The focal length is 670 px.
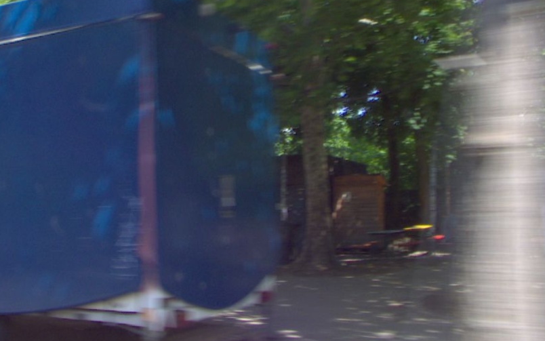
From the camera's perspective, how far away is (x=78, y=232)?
498 centimetres

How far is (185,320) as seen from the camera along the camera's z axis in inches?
197

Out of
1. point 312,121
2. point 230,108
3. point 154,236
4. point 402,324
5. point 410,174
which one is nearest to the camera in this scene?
point 154,236

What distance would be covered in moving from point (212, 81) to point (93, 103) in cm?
119

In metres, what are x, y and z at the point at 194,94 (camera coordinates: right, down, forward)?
(-0.64, -0.59, 5.38)

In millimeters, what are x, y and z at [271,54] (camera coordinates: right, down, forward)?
(-35, -1151, 7095)

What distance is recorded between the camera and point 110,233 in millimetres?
4855

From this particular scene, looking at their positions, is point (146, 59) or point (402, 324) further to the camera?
point (402, 324)

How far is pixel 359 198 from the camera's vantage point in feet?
70.2

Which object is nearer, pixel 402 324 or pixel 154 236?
pixel 154 236

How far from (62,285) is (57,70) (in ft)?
5.34

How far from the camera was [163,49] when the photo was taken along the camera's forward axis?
494 cm

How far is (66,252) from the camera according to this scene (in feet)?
16.4

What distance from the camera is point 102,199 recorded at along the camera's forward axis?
16.1ft

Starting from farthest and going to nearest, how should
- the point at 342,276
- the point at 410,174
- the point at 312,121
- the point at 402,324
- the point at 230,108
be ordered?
the point at 410,174 > the point at 312,121 > the point at 342,276 > the point at 402,324 > the point at 230,108

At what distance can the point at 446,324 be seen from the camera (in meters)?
7.79

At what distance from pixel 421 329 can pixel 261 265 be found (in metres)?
2.14

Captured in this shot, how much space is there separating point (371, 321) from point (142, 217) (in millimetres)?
4307

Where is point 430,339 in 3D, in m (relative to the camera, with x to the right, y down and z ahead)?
(1.55, 1.64, 6.96)

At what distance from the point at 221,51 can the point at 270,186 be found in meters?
1.54

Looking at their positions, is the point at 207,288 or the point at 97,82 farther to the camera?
the point at 207,288

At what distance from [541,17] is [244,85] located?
13.9 ft

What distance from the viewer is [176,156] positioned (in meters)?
5.06
